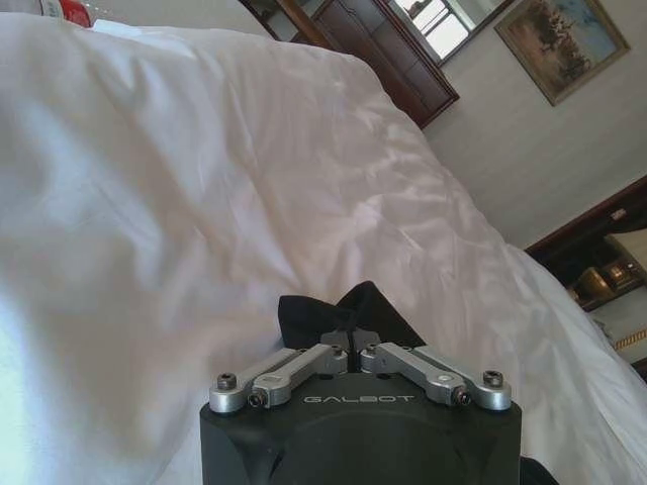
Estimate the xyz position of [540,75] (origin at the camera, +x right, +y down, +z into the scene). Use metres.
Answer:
(1.696, -1.369, 3.129)

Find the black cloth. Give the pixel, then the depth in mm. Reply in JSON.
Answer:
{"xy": [308, 314], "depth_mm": 257}

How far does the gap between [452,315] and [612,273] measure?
8.099ft

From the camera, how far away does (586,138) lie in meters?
3.25

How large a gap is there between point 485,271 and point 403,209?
0.32 metres

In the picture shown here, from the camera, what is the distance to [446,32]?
3.11 meters

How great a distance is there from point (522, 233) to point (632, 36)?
1670 mm

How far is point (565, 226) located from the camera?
3.50 m

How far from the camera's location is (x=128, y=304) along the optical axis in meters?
0.17

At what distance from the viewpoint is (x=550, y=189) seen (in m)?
3.46

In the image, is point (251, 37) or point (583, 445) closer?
point (251, 37)

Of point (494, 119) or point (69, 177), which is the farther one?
point (494, 119)

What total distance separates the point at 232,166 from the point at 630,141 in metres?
3.94

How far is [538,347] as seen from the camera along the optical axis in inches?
31.25

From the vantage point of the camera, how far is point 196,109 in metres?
0.27

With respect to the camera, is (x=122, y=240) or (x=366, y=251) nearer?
(x=122, y=240)

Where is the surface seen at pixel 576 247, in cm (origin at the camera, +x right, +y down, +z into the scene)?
(219.9, -0.8, 347.3)

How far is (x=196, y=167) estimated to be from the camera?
25.8cm
